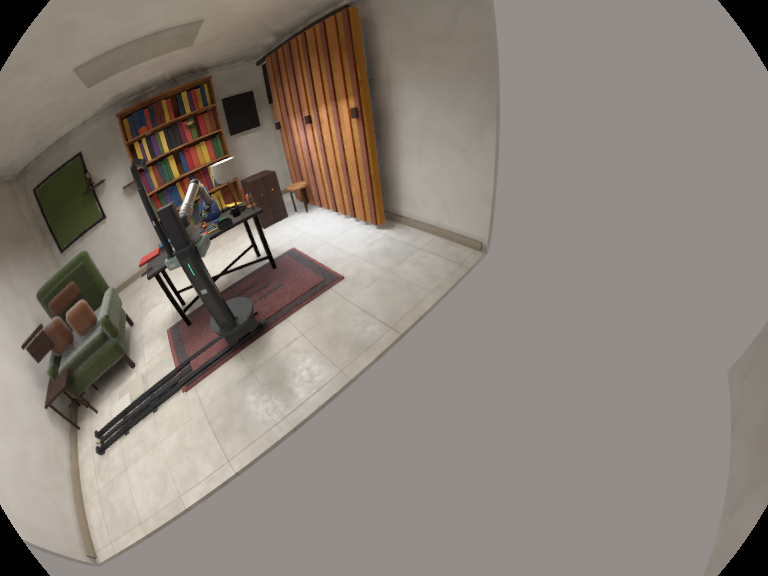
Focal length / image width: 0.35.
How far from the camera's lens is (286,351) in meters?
1.888

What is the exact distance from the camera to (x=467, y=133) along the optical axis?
2004 mm

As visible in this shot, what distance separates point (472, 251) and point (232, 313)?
2.307 meters

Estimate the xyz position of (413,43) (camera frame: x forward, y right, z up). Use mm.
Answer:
(1712, 273, 2263)

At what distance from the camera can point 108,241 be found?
2606 millimetres

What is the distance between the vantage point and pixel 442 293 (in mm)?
2200

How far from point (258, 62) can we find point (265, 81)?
1.460ft

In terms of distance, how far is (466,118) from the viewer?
1918mm

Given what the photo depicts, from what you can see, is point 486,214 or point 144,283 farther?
point 144,283

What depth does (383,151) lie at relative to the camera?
2.800 metres

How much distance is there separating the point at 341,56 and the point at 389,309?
2.592 meters

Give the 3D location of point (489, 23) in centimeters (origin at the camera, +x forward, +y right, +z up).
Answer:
(120.1, 81.6, 204.5)

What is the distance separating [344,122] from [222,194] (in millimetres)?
2596

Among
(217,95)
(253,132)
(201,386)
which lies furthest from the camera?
(253,132)

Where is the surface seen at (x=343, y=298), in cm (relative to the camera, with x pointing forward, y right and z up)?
(228.5, -35.1, -9.1)

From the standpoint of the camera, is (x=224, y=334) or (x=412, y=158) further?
(x=412, y=158)

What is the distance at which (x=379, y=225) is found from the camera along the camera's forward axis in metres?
3.263

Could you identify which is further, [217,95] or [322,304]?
[217,95]

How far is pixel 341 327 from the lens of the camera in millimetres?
2028

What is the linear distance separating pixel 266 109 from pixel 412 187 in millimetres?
3441

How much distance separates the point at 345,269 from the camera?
2612 mm

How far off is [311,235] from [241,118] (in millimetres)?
2754

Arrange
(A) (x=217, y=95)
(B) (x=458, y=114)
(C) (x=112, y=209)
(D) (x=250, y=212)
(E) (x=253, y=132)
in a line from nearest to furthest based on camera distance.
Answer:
(B) (x=458, y=114) → (D) (x=250, y=212) → (C) (x=112, y=209) → (A) (x=217, y=95) → (E) (x=253, y=132)
